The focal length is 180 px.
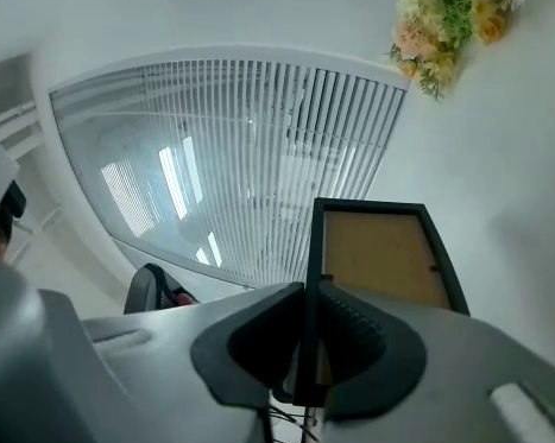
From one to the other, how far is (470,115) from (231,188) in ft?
2.053

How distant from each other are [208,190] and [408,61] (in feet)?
2.207

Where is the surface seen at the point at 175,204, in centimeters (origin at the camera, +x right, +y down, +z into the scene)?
(-44.6, -6.1, 75.2)

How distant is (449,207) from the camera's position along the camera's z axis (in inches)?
6.00

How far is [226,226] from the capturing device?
75.8 centimetres

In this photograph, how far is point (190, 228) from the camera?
0.843 metres

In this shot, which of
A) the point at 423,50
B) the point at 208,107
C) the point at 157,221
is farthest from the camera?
the point at 157,221

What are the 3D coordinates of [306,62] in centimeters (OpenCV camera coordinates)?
(4.9, -34.2, 29.3)

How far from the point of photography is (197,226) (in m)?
0.815

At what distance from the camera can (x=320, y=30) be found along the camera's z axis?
9.12 inches

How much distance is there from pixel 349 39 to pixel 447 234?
39.3 cm

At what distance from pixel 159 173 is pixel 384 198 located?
0.779 meters

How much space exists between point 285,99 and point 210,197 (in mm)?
446

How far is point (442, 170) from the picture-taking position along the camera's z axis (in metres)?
0.165

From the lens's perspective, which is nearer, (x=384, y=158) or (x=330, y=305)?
(x=330, y=305)

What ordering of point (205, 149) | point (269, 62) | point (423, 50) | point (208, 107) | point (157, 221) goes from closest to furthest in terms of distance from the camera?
point (423, 50) < point (269, 62) < point (208, 107) < point (205, 149) < point (157, 221)

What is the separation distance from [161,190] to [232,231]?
1.151ft

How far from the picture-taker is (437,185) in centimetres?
17.5

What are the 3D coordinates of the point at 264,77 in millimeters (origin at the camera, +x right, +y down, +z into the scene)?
(-44, -334, 346)

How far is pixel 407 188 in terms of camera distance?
10.13 inches

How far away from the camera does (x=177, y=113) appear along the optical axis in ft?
1.530

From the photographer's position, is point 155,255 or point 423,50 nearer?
point 423,50

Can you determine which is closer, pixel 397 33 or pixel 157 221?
pixel 397 33
